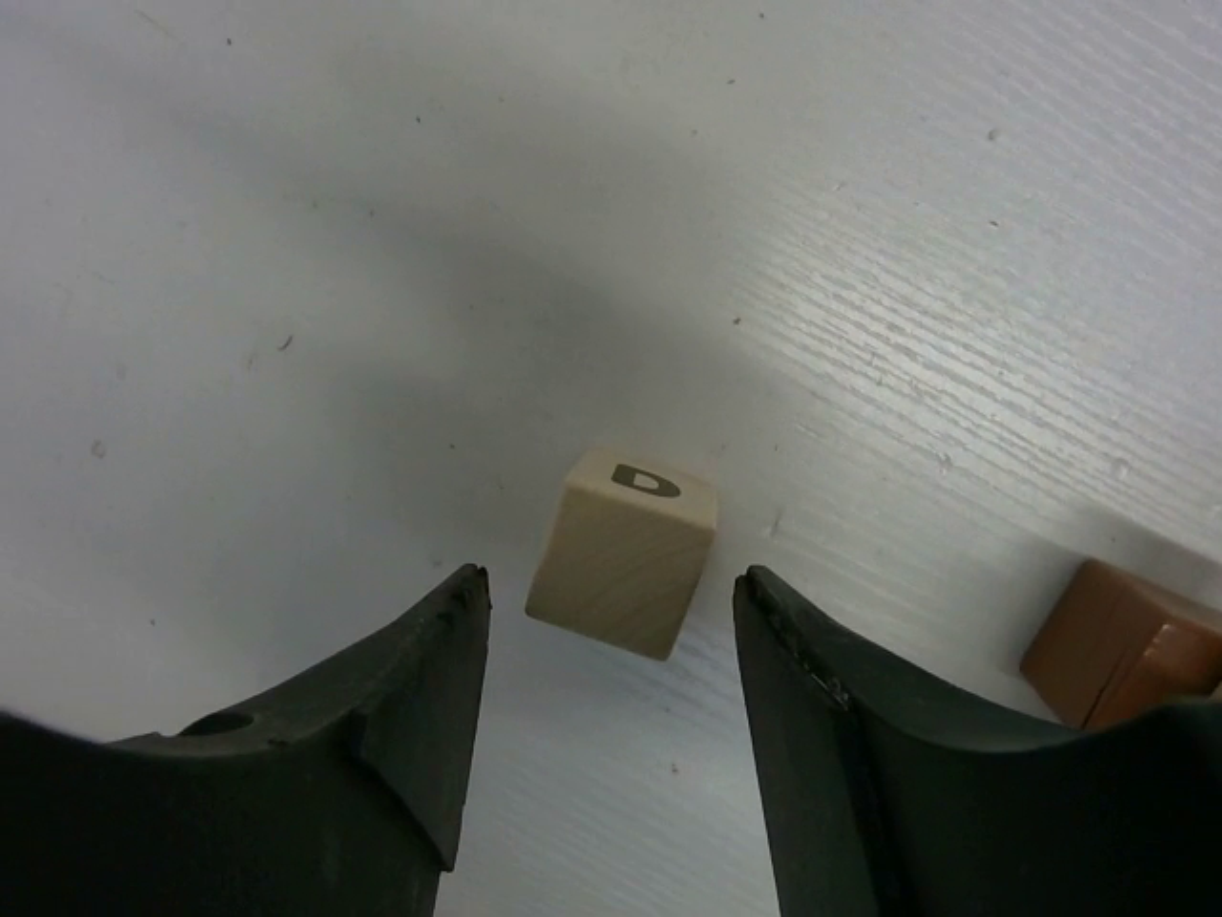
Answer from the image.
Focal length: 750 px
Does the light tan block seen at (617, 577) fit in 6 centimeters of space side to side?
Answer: yes
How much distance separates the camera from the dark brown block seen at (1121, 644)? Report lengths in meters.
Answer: 0.139
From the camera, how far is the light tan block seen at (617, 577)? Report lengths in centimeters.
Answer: 14.0
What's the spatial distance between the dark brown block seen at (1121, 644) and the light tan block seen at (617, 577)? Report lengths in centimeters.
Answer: 9.5
